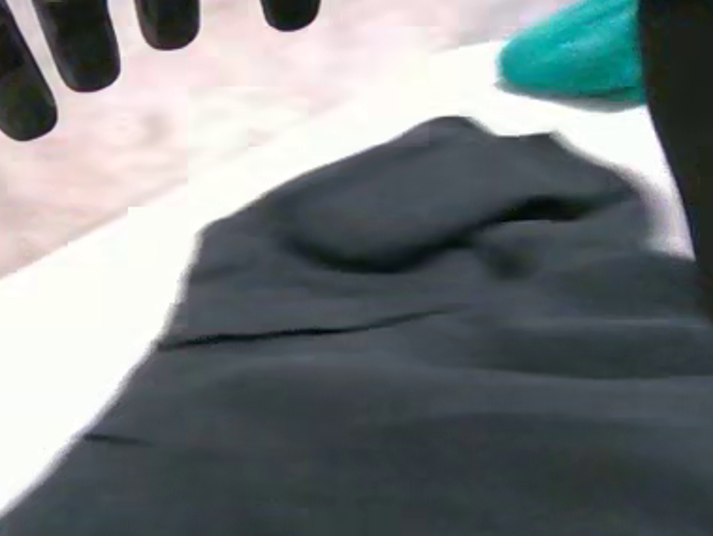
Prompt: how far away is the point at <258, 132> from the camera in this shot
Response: 834 mm.

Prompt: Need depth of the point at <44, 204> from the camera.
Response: 701 mm.

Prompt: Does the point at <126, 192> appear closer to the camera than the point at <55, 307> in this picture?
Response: No.

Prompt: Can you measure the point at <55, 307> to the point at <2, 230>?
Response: 141 mm.

